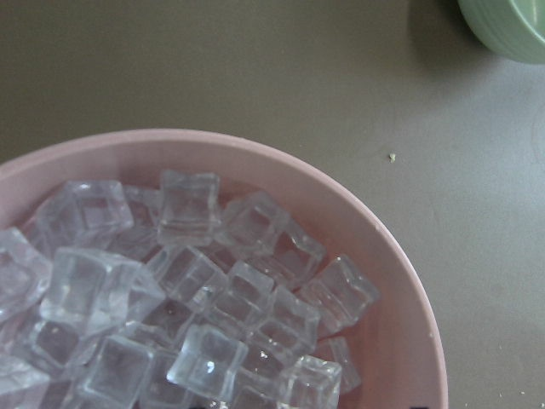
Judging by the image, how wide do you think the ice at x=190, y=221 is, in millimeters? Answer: I'd say 23 millimeters.
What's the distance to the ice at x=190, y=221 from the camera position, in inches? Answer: 6.1 inches.
